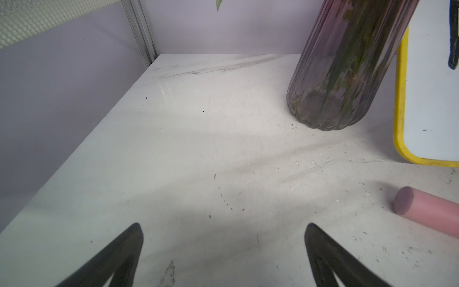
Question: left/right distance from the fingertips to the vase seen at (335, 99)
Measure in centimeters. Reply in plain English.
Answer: Approximately 13.3 cm right.

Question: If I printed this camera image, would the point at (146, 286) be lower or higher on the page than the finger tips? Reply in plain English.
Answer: The point at (146, 286) is lower in the camera image.

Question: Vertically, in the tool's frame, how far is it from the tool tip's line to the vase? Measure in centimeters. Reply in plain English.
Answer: Go 4.3 cm up.

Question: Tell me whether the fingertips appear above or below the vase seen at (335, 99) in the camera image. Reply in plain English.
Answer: The fingertips appear below the vase seen at (335, 99) in the camera image.

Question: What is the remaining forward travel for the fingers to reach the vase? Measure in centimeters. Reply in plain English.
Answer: The vase is 13.4 cm ahead.

